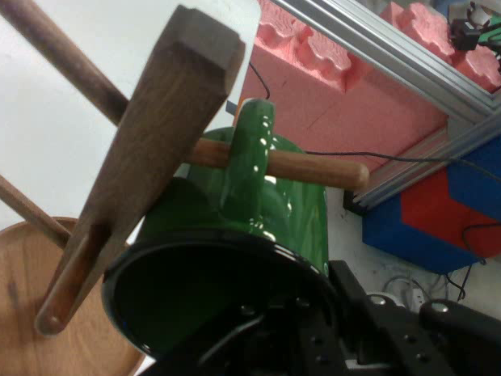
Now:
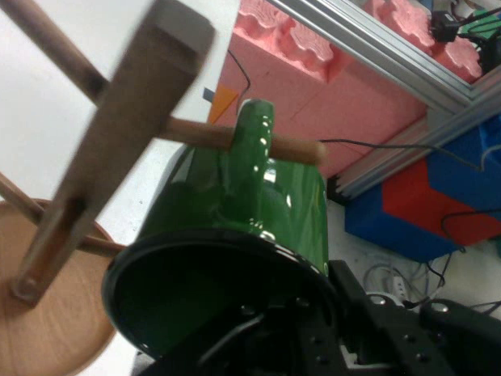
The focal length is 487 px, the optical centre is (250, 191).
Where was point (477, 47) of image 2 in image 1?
[497, 55]
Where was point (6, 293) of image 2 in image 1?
[35, 314]
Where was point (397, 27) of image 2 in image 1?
[417, 36]
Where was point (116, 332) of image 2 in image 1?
[145, 355]
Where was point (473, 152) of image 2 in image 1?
[496, 162]
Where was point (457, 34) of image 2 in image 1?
[478, 42]
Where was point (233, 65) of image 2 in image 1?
[253, 76]
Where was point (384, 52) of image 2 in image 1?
[404, 61]
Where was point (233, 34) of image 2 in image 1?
[254, 45]
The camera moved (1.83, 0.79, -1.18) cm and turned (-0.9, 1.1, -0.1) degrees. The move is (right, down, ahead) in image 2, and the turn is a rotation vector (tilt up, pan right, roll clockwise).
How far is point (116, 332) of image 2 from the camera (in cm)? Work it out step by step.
In image 1: (145, 355)
Lens distortion: small
Without the rotation = (145, 355) rotated by (0.9, -1.1, 0.1) degrees = (135, 347)
Disparity in x = 135 - 116 = 19 px
Pixels from centre = 135 - 250 = -115 px
Depth = (focal length * move right - pixels from centre * move ahead) / disparity = (487 * 1.83 - (-115) * (-1.18)) / 19 = (891.21 - 135.7) / 19 = 755.51 / 19 = 39.8 cm
